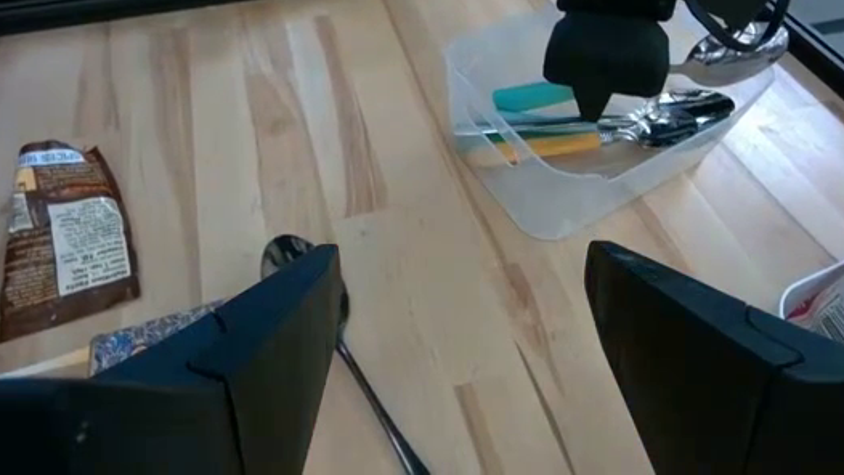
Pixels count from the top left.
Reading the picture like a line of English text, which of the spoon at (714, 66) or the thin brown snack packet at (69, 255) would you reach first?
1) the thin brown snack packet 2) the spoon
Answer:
1)
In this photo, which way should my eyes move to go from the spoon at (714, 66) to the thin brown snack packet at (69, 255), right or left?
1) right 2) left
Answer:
2)
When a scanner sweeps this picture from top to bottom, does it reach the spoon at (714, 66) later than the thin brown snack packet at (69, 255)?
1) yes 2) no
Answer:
2)
